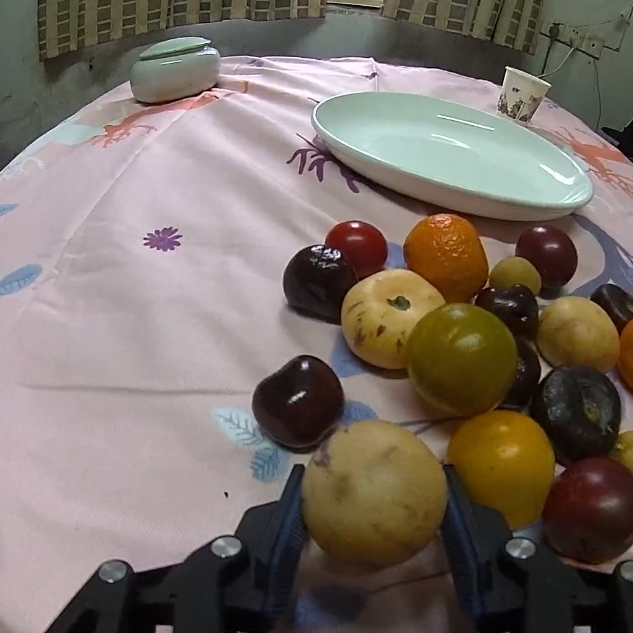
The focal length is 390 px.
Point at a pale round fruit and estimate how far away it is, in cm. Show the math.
Location: (373, 485)
Edge pixels: (316, 542), (428, 449)
Size in pixels = sqrt((428 - 316)^2 + (542 - 449)^2) = 146 px
Real size ≈ 3.8 cm
Distance = focal length * real size / size in pixels = 390 * 3.8 / 146 = 10.2 cm
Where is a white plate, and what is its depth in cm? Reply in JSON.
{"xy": [451, 156], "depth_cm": 31.8}
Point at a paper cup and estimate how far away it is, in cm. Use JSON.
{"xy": [522, 95], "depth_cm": 42.4}
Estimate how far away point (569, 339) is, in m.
0.168
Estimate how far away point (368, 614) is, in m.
0.096
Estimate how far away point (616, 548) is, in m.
0.106
